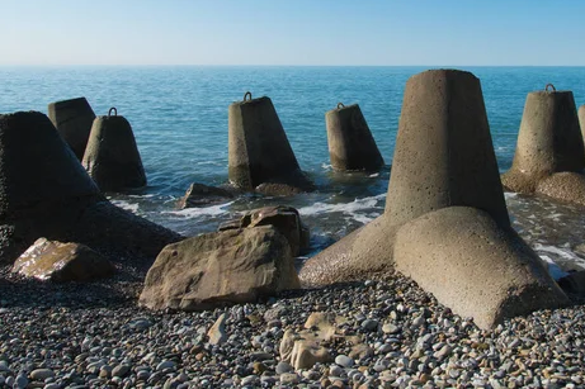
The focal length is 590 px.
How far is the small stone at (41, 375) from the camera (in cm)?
320.7
